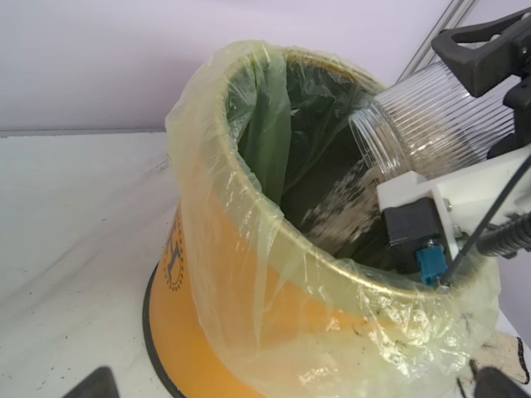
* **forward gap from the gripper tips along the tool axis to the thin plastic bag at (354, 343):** 6.6 centimeters.
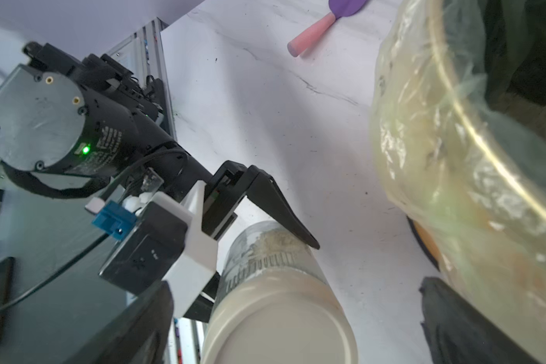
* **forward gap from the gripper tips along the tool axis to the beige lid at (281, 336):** 1.3 centimeters.
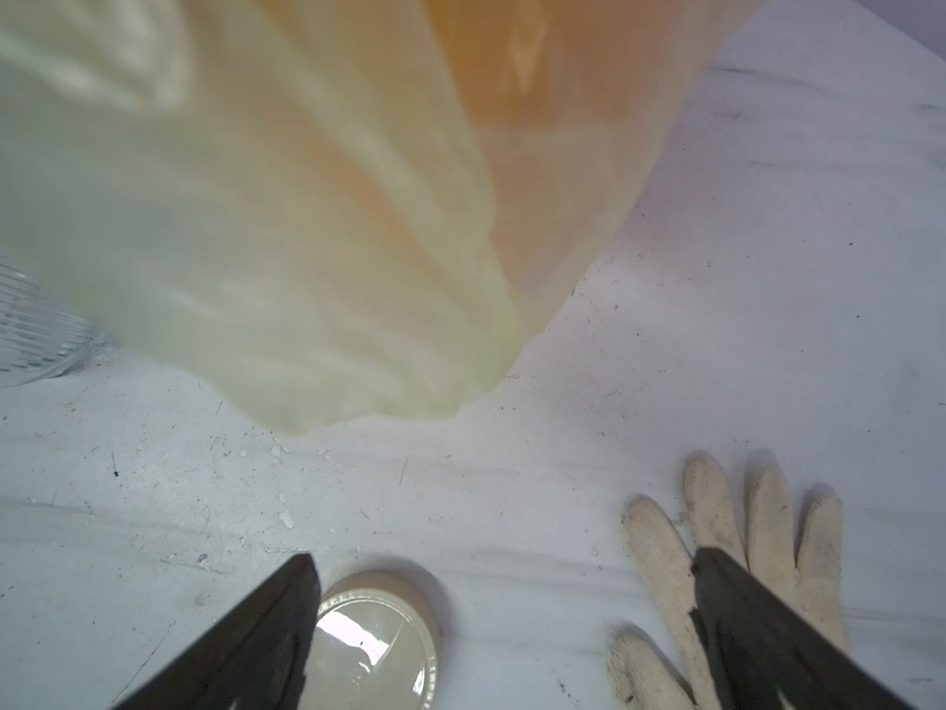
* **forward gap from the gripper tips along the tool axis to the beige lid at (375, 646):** 6.3 centimeters.
